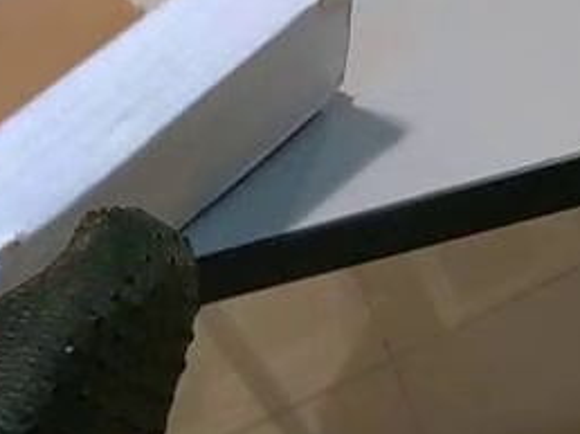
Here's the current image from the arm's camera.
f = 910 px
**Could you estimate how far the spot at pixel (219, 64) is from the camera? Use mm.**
about 189 millimetres

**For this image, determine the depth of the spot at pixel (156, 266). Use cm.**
about 8.8 centimetres

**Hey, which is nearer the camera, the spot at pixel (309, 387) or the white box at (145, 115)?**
the white box at (145, 115)

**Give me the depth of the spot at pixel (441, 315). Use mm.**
about 1017 millimetres

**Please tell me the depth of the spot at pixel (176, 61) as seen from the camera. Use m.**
about 0.187 metres

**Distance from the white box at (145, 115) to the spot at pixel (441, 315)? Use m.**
about 0.865 metres

